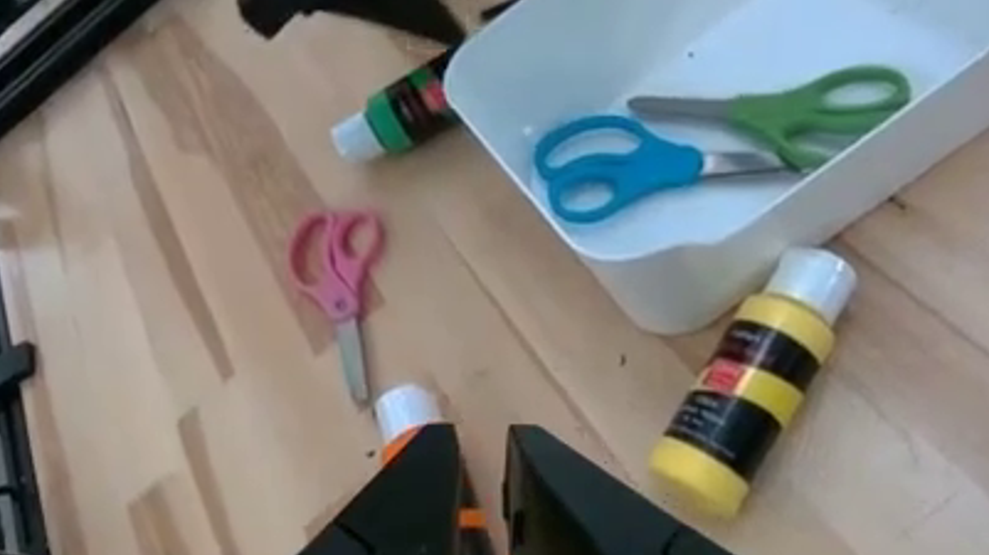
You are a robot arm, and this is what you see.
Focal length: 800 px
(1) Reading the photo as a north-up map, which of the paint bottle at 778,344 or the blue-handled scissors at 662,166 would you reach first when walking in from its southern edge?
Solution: the paint bottle
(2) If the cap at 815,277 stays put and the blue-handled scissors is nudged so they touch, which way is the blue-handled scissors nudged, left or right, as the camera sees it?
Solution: right
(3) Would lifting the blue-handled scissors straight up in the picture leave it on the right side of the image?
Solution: yes
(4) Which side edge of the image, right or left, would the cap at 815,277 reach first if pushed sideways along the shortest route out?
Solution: right
